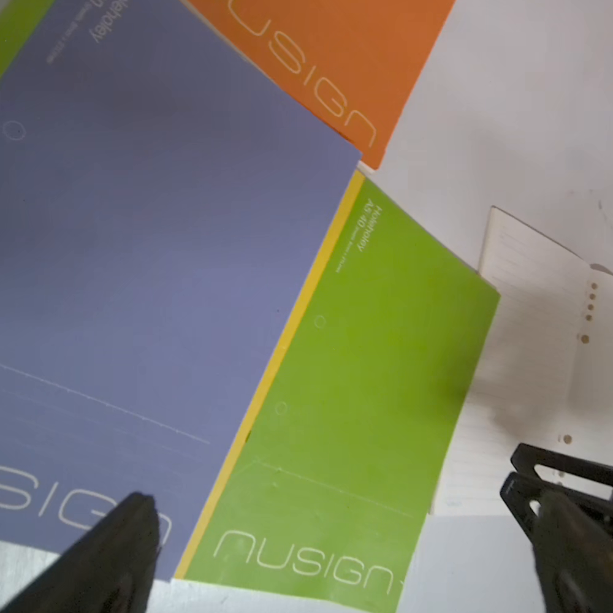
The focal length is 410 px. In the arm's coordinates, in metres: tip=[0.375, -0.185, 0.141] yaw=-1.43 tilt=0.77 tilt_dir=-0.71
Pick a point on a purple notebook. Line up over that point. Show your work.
Purple notebook: pixel (110, 234)
Spot straight below the gripper: (197, 397)
Gap right in the picture ≈ -0.036 m
Gap up in the picture ≈ 0.070 m
Picture right, in the arm's axes = (cos(yaw), sin(yaw)) = (cos(-1.43), sin(-1.43)) = (0.140, -0.990)
Picture up, in the arm's axes = (-sin(yaw), cos(yaw)) = (0.990, 0.140)
Move = gap right * picture right + gap up * picture up = -0.036 * (0.140, -0.990) + 0.070 * (0.990, 0.140) = (0.064, 0.045) m
Goal = tip + move = (0.375, -0.185) + (0.064, 0.045) = (0.439, -0.140) m
Length of the move = sqrt(0.064^2 + 0.045^2) = 0.078 m
Already lined up (within 0.02 m)? 0.078 >= 0.02, so no
